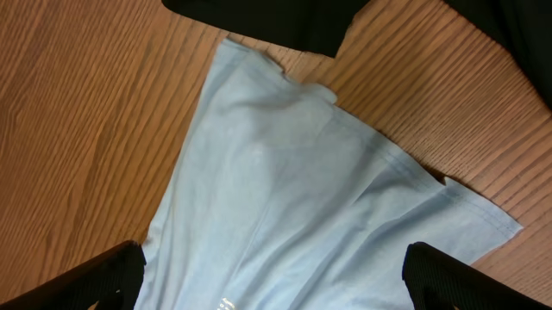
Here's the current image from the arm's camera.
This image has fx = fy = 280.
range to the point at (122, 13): 0.234 m
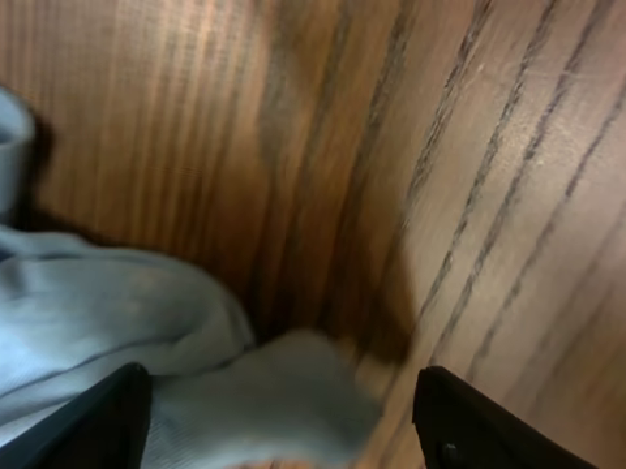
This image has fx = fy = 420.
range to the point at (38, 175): 0.083 m
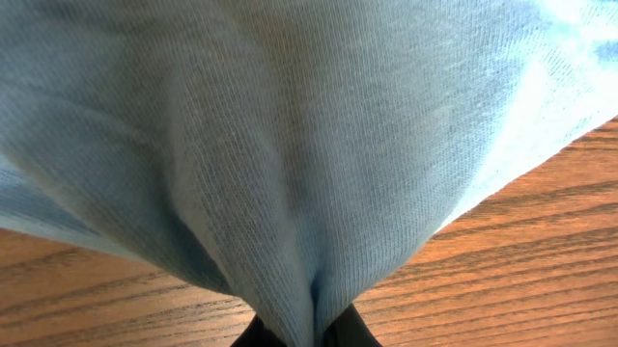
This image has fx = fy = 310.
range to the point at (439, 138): 0.081 m
